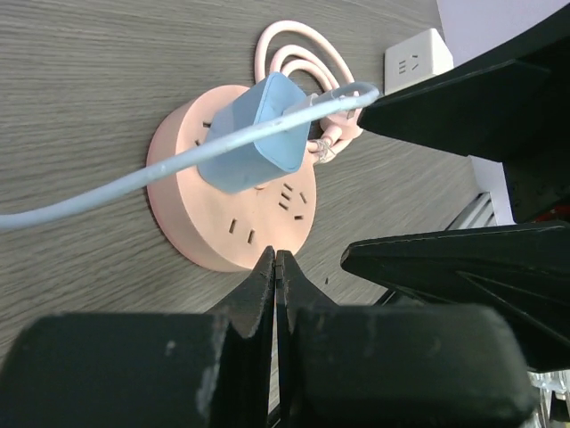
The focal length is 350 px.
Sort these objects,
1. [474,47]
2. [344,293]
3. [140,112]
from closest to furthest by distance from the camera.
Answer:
[140,112] → [344,293] → [474,47]

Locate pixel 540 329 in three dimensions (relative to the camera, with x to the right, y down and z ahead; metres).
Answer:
(0.081, 0.036, 0.110)

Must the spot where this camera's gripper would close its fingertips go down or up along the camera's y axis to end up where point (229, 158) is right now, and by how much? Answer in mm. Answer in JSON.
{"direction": "up", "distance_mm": 42}

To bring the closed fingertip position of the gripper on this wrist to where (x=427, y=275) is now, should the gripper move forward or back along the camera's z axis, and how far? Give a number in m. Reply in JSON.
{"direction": "back", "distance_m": 0.035}

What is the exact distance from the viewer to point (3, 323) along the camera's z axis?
4.92 inches

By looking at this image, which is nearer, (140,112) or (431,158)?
(140,112)

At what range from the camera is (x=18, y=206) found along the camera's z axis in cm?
13.3

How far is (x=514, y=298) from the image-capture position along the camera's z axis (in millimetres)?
109

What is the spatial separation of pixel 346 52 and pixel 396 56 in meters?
0.082

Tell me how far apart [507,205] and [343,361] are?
2.493ft

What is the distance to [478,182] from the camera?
668 millimetres

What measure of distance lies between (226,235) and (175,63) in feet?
0.336

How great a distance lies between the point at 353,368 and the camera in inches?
1.23

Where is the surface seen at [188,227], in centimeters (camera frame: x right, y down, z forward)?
(-4.4, 0.5, 16.0)

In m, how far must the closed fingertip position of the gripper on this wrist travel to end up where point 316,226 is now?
0.121

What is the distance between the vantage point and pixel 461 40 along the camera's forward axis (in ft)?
2.053

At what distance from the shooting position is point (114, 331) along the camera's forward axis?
0.108 ft

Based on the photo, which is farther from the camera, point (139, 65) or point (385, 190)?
point (385, 190)

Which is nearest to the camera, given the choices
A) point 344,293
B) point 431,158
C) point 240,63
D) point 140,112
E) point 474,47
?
point 140,112

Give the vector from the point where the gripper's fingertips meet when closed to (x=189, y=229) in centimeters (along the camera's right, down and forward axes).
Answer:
(-4.1, -1.2, 1.1)

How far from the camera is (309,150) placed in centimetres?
24.8

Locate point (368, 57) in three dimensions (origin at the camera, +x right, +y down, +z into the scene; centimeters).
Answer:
(8.8, -16.9, 37.2)

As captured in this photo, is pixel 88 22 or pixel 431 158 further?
pixel 431 158

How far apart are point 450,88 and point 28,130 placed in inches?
6.79

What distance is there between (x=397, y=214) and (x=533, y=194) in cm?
22.0

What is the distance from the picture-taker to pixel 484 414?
0.095 feet

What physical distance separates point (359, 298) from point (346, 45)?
0.784 ft
